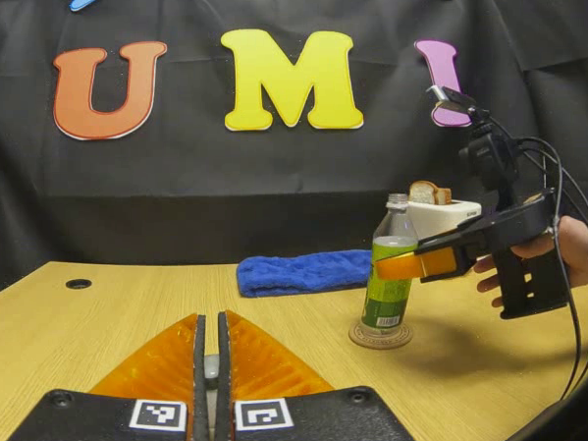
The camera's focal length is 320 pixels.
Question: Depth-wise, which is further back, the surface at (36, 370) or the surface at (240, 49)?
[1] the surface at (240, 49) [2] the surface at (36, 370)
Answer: [1]

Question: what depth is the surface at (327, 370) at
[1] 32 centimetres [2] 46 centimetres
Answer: [1]

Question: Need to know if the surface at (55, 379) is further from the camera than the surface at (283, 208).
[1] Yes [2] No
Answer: [2]

